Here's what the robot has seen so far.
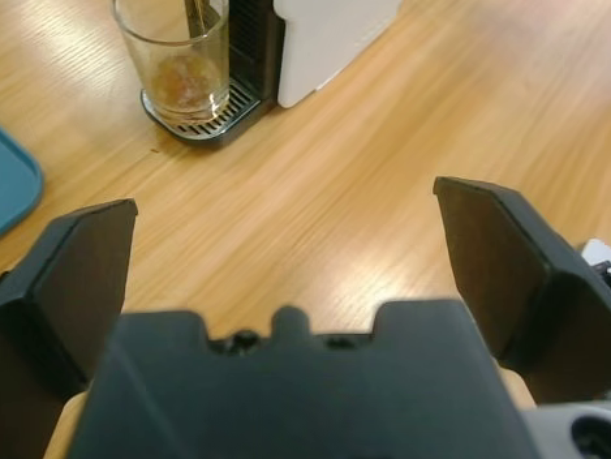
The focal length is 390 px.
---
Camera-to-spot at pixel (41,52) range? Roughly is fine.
about 34 centimetres
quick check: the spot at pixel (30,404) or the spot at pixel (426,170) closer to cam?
the spot at pixel (30,404)
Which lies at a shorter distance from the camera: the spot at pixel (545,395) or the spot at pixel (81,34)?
the spot at pixel (545,395)
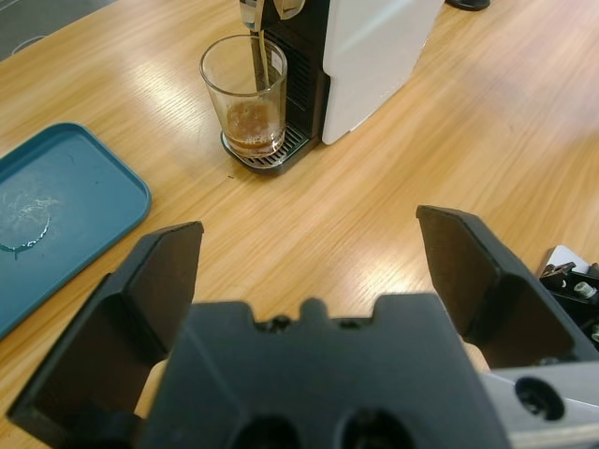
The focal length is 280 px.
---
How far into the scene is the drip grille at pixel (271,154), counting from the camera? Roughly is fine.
about 30 centimetres
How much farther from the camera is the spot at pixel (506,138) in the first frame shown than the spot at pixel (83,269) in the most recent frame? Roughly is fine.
12 centimetres
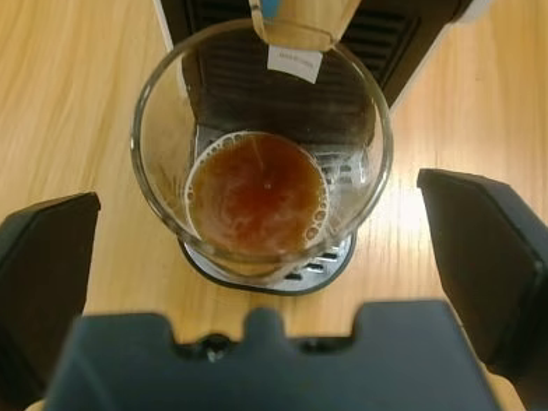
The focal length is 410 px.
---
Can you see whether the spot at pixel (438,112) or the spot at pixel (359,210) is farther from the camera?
the spot at pixel (438,112)
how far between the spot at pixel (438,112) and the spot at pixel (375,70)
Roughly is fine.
about 12 centimetres
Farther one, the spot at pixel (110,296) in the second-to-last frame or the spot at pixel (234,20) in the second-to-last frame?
the spot at pixel (234,20) in the second-to-last frame
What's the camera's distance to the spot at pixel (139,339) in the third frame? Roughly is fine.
about 5 centimetres
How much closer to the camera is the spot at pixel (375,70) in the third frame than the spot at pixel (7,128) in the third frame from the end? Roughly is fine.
16 centimetres
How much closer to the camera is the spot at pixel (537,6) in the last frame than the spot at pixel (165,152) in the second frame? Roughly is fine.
5 centimetres
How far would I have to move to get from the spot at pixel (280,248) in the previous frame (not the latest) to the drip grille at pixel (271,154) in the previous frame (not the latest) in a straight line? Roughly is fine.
about 10 centimetres
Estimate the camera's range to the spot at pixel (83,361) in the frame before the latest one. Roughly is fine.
about 6 centimetres
